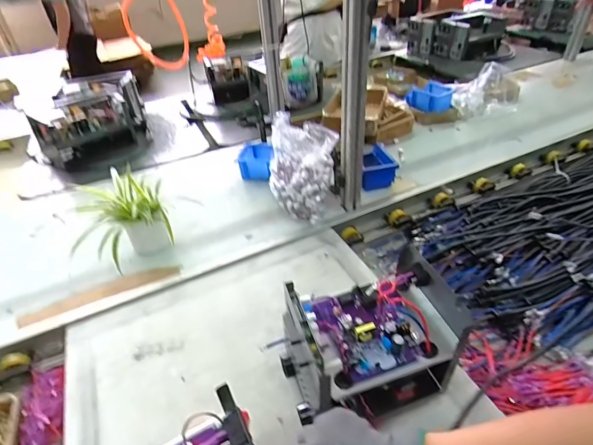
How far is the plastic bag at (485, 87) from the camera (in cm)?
126.2
